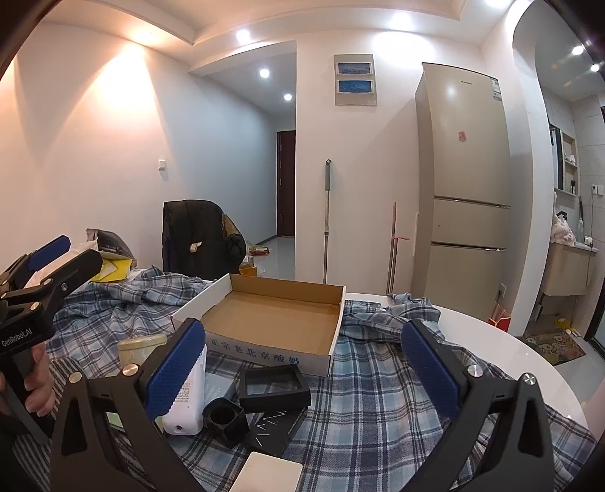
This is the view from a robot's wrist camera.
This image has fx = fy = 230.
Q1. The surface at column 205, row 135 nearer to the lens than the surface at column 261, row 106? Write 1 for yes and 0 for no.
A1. 1

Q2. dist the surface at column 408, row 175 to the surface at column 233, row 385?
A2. 168 cm

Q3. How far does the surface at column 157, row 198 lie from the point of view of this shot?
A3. 182 cm

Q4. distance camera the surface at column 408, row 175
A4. 149 cm

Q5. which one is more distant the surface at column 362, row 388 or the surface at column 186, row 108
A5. The surface at column 186, row 108

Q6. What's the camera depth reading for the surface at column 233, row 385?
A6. 22 cm

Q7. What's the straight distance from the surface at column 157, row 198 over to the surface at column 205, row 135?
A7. 104 cm

